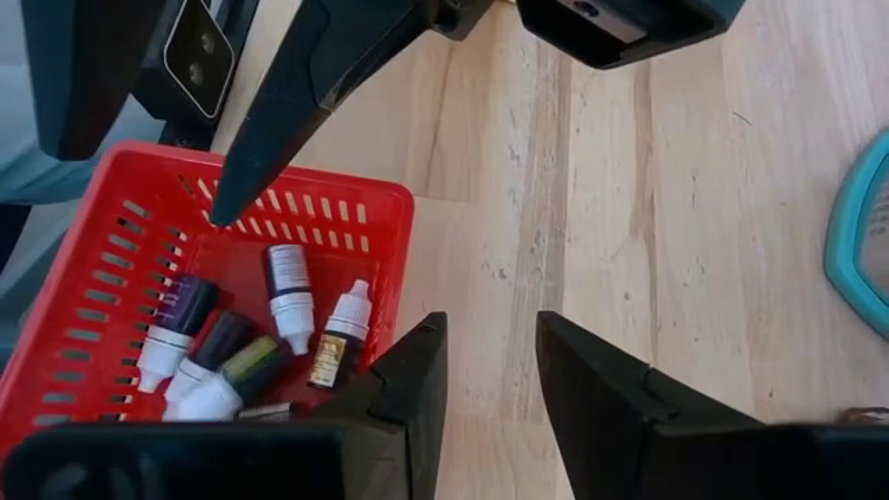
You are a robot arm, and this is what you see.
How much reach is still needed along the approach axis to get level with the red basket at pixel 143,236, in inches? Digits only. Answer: 2.8
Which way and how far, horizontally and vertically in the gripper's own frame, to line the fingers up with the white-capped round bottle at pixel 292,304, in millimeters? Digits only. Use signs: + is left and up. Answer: (+75, -29)
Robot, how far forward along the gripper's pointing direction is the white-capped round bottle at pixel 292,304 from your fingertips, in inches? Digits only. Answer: 2.7
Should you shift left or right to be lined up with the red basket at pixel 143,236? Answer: left
